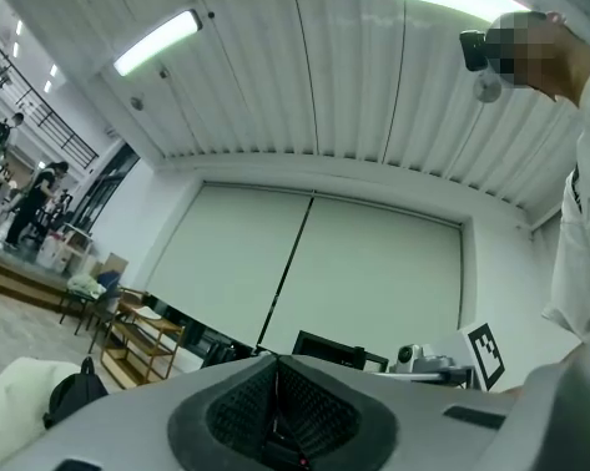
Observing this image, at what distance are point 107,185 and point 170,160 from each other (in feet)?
11.541

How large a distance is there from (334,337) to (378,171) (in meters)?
1.764

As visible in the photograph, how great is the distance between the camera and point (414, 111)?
1.395m

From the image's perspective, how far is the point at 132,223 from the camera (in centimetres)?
239.8

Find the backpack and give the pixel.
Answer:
(72, 393)

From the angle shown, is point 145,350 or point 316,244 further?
point 316,244

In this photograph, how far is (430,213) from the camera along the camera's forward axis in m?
1.914

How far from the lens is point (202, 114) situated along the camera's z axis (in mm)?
2029

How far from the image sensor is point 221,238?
85.87 inches

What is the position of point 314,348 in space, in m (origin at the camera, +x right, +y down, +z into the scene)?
(0.128, 0.657, 0.985)

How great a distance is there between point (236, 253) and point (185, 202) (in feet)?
4.204

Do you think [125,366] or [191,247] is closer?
[125,366]

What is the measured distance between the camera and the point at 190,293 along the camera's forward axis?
1.868 m

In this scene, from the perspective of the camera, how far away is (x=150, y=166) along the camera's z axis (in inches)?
113.37

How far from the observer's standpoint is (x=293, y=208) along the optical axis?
88.69 inches

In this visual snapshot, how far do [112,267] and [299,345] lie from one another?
285.5cm

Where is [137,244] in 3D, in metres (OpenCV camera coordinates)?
(-2.197, 0.072, 2.142)

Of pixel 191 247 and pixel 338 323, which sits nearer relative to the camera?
pixel 338 323
